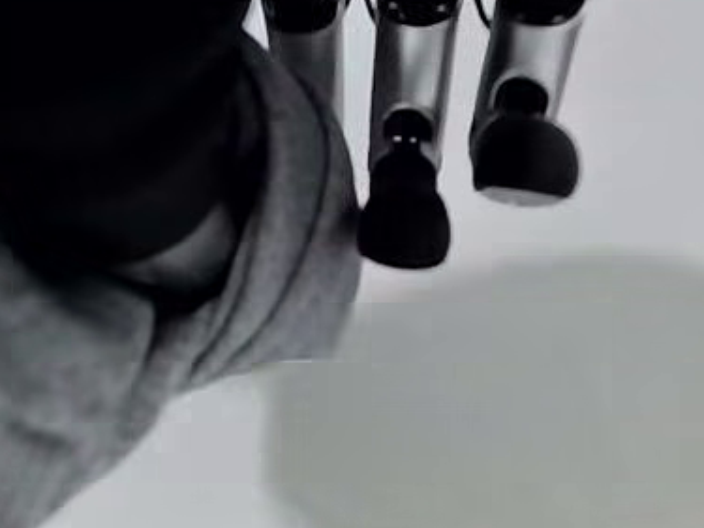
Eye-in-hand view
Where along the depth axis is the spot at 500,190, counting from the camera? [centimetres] The camera is 11.2 cm from the spot at 500,190.
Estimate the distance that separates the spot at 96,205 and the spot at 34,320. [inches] Roughly 0.6 in in a straight line.
